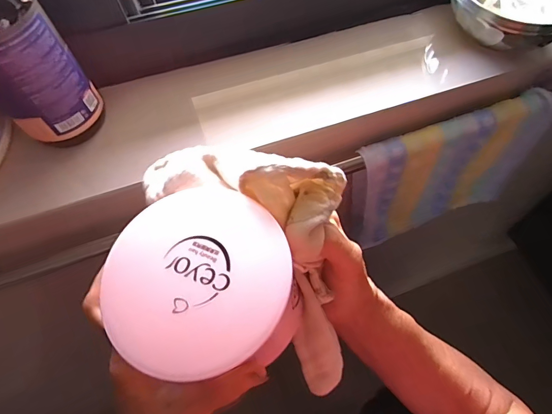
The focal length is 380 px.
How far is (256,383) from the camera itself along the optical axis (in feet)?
0.731

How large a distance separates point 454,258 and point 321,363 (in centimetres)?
115.6

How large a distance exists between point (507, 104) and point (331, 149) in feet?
0.868

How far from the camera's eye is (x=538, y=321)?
3.562 ft

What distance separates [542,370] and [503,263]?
0.353 m

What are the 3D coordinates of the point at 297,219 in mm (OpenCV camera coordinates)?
(14, 7, 229)

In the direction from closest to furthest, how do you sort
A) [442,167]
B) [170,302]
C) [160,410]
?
[170,302] → [160,410] → [442,167]

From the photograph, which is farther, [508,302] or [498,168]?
[508,302]

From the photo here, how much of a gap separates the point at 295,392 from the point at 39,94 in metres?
1.080

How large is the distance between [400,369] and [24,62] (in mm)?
368

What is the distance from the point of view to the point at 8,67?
0.279 metres

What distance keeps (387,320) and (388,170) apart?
16.7 centimetres

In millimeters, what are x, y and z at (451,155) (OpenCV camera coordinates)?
(203, -59, 422)

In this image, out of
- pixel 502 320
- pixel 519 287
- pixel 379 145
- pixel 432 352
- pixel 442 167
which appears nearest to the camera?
pixel 432 352

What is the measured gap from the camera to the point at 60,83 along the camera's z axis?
0.310m

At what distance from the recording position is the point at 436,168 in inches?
17.35

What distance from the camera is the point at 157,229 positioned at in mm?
226

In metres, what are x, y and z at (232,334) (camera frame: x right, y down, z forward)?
(-0.020, 0.063, 0.198)

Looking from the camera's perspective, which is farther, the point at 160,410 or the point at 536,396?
the point at 536,396

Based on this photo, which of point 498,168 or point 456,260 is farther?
point 456,260

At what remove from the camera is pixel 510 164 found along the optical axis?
476mm

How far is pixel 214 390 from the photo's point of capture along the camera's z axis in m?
0.235

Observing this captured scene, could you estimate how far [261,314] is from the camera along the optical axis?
202 mm
